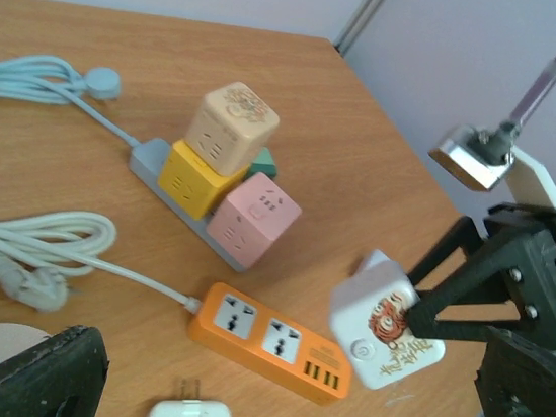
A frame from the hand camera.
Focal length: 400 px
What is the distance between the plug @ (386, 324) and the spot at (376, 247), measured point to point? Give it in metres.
0.324 meters
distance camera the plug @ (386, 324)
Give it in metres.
0.235 meters
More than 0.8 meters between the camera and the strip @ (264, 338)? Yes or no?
no
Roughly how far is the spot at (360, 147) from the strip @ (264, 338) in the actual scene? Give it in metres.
0.418 meters
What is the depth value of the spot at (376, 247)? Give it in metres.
0.550 meters
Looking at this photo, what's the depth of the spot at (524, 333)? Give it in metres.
0.206 meters
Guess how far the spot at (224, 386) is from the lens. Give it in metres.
0.349 meters
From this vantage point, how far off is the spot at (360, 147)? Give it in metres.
0.677 meters
